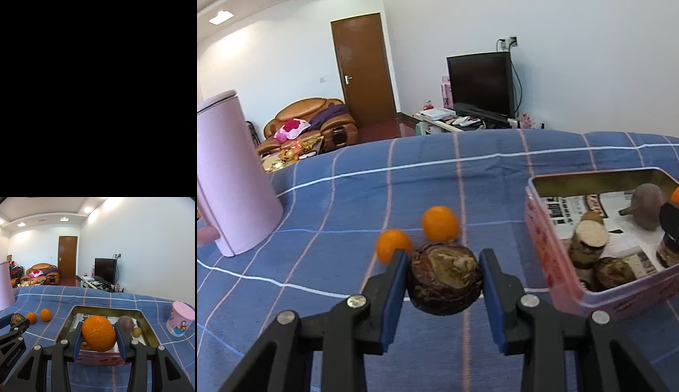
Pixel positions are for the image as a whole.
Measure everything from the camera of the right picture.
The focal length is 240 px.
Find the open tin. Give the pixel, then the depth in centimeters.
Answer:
(544, 241), 18.0 centimeters

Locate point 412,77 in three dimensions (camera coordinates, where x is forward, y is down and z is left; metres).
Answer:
(3.127, -1.685, 0.365)

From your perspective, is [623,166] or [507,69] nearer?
[623,166]

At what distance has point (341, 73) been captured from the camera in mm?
3479

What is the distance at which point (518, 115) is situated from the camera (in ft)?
5.117

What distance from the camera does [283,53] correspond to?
9.388 ft

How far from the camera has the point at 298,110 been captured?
308.5 cm

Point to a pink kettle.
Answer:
[219, 177]

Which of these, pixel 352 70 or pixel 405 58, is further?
pixel 352 70

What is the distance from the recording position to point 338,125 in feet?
9.512

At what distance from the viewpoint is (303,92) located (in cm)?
330.6

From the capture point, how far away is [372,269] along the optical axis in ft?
0.708

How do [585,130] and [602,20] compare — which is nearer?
[602,20]

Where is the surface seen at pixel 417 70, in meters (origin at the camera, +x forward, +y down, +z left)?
(2.889, -1.662, 0.284)

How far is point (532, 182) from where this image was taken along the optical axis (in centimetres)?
23.1

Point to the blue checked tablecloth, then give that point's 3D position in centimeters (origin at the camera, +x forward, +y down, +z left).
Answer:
(263, 300), at (18.2, 10.6, 17.9)

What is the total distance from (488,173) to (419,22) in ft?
9.610

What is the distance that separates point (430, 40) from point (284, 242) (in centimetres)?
272.4

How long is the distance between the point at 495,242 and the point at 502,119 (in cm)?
140.5

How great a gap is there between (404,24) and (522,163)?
3.481 m
